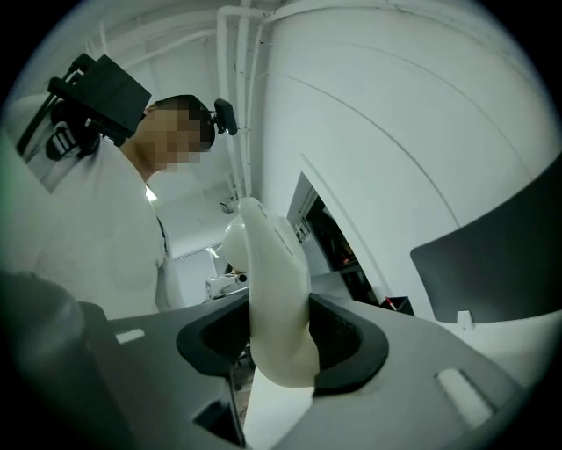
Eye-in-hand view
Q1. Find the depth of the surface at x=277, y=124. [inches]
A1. Somewhere near 43.5 inches.

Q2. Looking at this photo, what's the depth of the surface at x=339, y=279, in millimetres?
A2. Close to 650 millimetres.

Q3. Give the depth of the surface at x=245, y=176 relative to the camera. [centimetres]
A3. Its depth is about 202.6 centimetres.

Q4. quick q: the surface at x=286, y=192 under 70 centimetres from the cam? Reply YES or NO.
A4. NO

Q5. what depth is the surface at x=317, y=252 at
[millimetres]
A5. The camera is 1698 millimetres from the surface at x=317, y=252.

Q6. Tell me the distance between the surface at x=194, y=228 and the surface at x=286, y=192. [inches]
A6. Roughly 96.2 inches.

